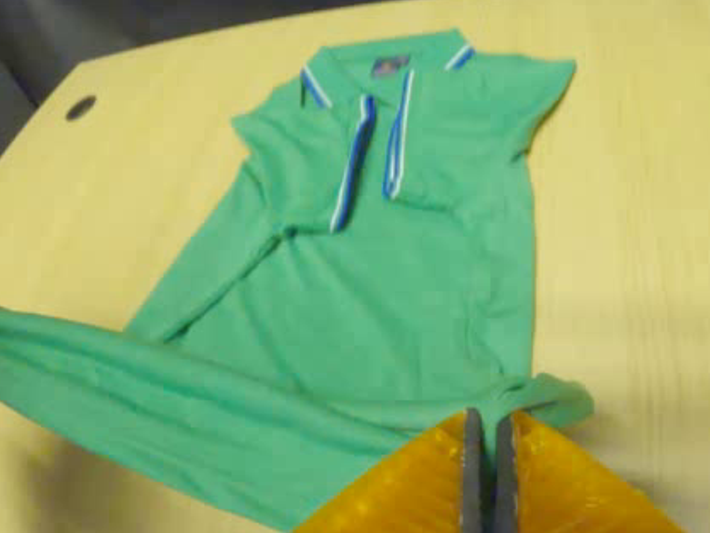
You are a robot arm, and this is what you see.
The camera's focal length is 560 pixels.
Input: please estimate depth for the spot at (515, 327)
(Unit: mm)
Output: Roughly 303 millimeters
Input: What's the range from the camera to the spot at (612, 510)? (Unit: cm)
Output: Roughly 9.1 centimeters
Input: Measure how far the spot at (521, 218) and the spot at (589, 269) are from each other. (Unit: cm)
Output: Roughly 6.0 centimeters
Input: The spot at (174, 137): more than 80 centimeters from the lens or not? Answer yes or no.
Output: No
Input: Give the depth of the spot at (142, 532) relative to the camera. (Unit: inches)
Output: Roughly 11.7 inches
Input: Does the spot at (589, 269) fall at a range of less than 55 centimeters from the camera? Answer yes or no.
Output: Yes
